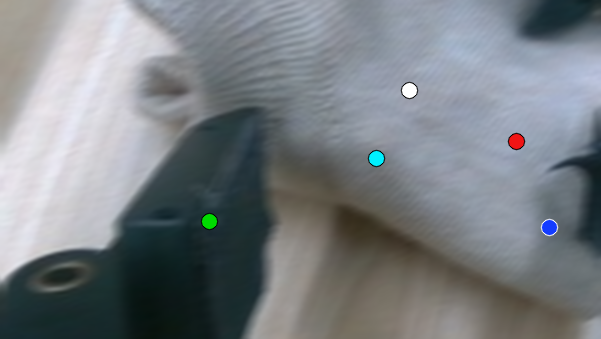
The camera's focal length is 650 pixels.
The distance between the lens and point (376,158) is 8.9 centimeters.
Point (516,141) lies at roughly 8.8 centimeters from the camera.
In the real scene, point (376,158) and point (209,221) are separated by 2.9 centimeters, point to point.
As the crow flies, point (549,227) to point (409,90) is 2.8 centimeters.
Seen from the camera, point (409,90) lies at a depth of 8.9 centimeters.
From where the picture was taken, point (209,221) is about 6.9 centimeters away.
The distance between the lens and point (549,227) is 8.7 centimeters.
